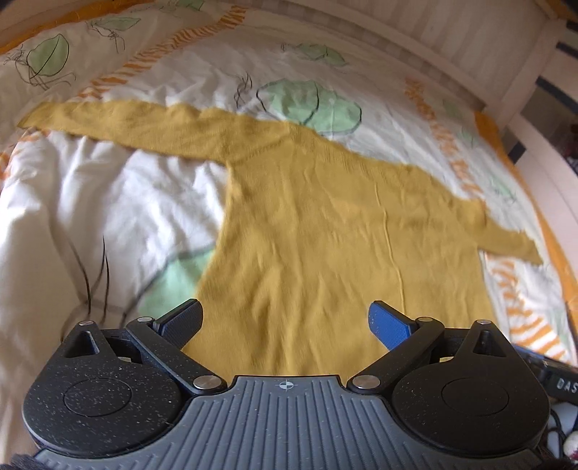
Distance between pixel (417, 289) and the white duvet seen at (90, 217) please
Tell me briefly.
0.351 m or so.
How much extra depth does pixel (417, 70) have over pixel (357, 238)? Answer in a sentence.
Pixel (417, 70) sits 0.674 m further back.
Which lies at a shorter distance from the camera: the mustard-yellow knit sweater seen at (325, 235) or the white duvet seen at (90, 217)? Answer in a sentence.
The white duvet is nearer the lens.
